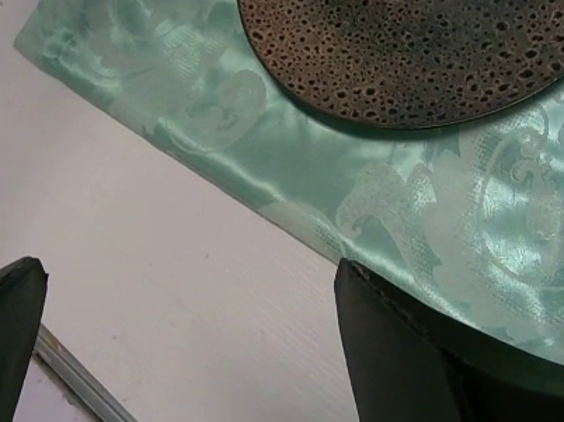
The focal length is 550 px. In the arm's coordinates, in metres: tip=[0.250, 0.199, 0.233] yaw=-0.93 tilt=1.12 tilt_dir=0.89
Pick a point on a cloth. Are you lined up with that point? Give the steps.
Cloth: pixel (515, 219)
Spot straight below the gripper: (363, 289)
Gap right in the image ≈ 0.087 m
Gap up in the image ≈ 0.038 m
Image right, in the arm's axes = (cos(yaw), sin(yaw)) = (cos(-0.93), sin(-0.93)) = (0.598, -0.802)
Image up, in the arm's axes = (-sin(yaw), cos(yaw)) = (0.802, 0.598)
Move = gap right × image right + gap up × image up = 0.087 × (0.598, -0.802) + 0.038 × (0.802, 0.598) = (0.083, -0.047) m
Target = tip + move = (0.250, 0.199) + (0.083, -0.047) = (0.333, 0.152) m
Length of the move = √(0.083² + (-0.047)²) = 0.095 m
Lined up (within 0.02 m)? 0.095 ≥ 0.02, so no
